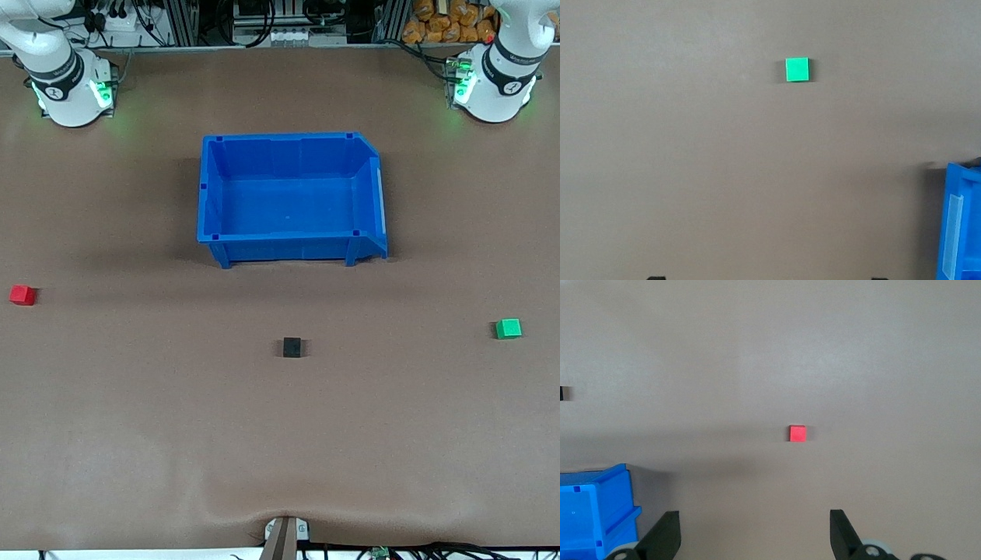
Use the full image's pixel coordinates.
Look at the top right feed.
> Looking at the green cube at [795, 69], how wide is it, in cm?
3.7 centimeters wide.
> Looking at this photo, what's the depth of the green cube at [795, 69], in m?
About 0.549 meters from the camera.
